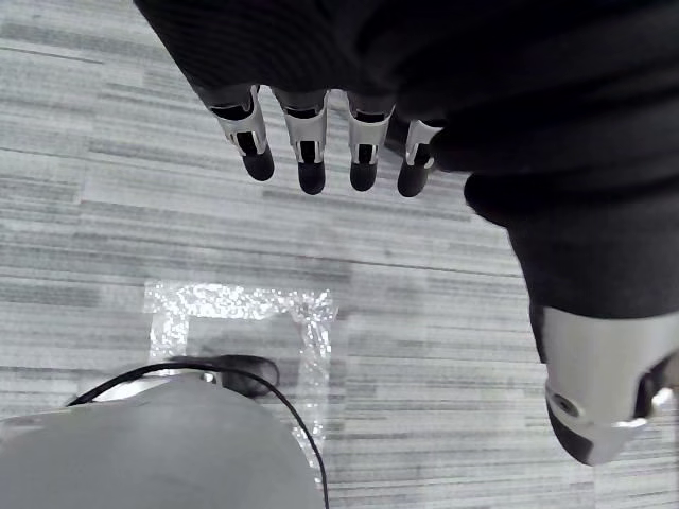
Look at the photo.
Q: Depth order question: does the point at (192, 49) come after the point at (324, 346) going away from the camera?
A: Nope.
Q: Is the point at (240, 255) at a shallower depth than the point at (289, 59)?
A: Nope.
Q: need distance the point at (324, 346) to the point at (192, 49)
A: 580 mm.
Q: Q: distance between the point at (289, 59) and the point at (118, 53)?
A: 808 mm.
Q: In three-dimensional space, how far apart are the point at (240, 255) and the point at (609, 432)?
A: 601 mm.
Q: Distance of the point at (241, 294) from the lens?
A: 603 mm.
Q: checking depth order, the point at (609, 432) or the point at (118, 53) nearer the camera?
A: The point at (609, 432).
